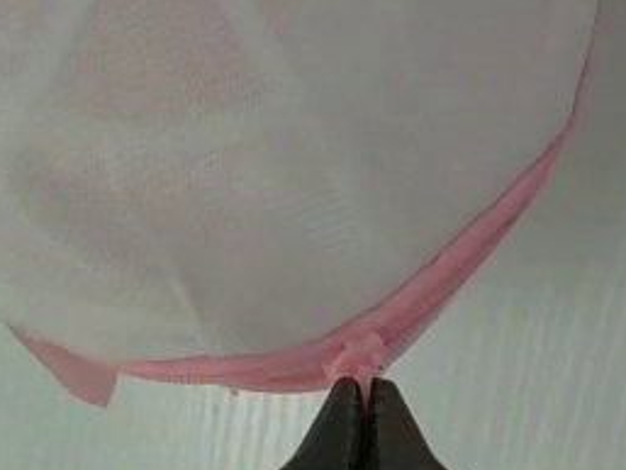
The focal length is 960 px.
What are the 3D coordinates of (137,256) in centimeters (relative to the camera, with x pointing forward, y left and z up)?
(16.5, 3.0, -0.4)

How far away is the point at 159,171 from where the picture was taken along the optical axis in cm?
16.6

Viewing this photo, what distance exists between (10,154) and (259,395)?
0.129m

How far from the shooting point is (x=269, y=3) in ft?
0.553

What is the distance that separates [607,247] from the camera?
23.8 cm

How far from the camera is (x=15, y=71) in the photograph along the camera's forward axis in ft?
0.543

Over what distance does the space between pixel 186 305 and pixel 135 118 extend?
33 mm

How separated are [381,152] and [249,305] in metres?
0.035

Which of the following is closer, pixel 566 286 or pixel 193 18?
pixel 193 18

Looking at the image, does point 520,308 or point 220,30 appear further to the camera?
point 520,308

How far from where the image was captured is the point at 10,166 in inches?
6.45

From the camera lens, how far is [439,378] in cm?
25.5

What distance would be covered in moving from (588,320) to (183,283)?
12.1 centimetres

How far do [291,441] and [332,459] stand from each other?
6.47 inches

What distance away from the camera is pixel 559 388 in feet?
0.804

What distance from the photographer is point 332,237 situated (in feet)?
0.547

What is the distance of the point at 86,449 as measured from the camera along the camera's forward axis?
0.961 feet

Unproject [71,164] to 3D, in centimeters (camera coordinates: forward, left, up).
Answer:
(16.5, 4.1, 1.2)

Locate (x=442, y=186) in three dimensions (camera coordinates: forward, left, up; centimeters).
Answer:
(16.9, -2.3, 0.9)

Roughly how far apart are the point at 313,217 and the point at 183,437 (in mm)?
136

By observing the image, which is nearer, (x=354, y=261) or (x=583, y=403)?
(x=354, y=261)
